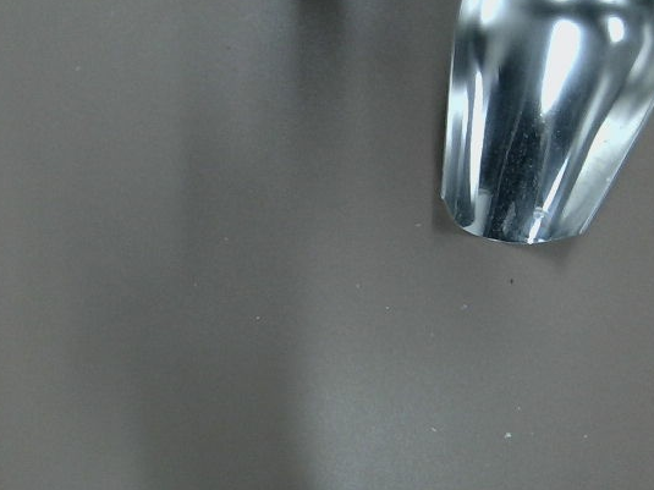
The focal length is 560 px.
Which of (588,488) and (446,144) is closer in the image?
(446,144)

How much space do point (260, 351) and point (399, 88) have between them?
6.01 inches

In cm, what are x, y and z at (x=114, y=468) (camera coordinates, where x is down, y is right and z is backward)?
(11.9, -11.3, -29.7)

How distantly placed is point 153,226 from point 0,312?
9.4 cm

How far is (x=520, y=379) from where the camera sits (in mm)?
292

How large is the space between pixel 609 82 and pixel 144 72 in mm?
224

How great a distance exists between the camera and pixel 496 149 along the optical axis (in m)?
0.270

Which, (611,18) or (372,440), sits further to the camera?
(372,440)

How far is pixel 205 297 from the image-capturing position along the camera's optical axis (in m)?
0.293

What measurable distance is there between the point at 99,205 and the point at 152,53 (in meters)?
0.083

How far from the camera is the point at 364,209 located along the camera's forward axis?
291 mm

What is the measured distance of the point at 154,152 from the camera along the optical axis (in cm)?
29.1

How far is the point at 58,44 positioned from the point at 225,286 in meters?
0.152

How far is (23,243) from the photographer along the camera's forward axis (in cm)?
29.4

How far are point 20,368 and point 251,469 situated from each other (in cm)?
13.4

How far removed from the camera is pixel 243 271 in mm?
293

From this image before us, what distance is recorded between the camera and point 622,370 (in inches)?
11.46

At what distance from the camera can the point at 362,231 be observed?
0.956ft

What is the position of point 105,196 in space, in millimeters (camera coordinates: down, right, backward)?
(-25, -115, -293)

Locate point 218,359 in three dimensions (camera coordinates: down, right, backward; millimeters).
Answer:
(60, -57, -294)
